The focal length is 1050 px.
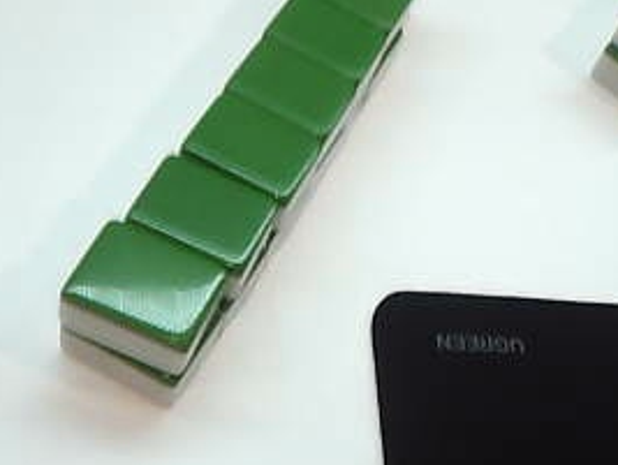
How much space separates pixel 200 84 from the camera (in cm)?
44.8

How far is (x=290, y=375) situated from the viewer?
1.261 ft

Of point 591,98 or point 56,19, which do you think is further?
point 591,98

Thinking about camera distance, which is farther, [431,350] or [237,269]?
[431,350]

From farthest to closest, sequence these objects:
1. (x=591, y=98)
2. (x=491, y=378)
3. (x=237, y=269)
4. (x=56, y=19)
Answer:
(x=591, y=98)
(x=56, y=19)
(x=491, y=378)
(x=237, y=269)

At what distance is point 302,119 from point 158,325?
100mm

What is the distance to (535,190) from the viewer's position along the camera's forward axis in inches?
17.95

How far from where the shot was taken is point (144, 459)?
1.176ft

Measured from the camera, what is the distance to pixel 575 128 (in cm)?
48.1

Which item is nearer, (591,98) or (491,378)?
(491,378)

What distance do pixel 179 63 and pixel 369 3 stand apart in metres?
0.09

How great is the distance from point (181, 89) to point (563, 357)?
191 millimetres

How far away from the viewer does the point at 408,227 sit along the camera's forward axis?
430mm

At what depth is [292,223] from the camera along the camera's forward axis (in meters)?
0.42

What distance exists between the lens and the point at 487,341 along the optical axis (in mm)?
404

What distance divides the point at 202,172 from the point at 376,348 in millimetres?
92

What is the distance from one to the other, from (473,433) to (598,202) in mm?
135

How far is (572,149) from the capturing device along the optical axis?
47.4cm

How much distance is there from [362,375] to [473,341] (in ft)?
0.15

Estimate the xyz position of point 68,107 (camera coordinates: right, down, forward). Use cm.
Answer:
(-9.5, -5.0, 42.7)

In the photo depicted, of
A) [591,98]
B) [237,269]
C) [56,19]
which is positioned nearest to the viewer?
[237,269]

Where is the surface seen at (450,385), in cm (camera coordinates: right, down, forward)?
(5.2, 5.6, 39.1)

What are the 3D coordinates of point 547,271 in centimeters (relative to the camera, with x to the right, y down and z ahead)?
(9.9, 1.7, 43.3)
